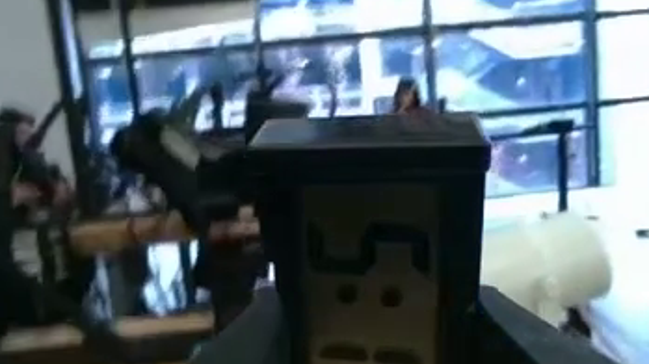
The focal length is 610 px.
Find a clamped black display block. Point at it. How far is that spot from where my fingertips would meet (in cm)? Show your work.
Where the fingertips would meet: at (390, 323), depth: about 10.9 cm
Clamped black display block: at (369, 181), depth: about 8.9 cm
Ahead = object depth - fingertip depth = 8.9 - 10.9 = -2.0 cm
Right of the fingertips: about -0.5 cm
Down from the fingertips: about -2.4 cm
Straight-line distance = sqrt(ahead^2 + right^2 + down^2) = sqrt((-2.0)^2 + (-0.5)^2 + (-2.4)^2) = 3.2 cm
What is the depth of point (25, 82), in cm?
336.8
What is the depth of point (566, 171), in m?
4.368
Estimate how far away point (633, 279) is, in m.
3.176
